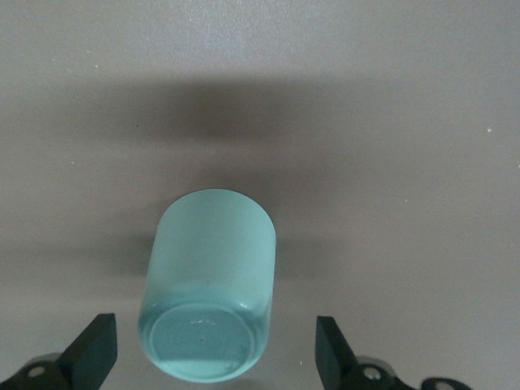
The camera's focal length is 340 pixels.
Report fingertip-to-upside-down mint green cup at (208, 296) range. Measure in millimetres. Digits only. 42
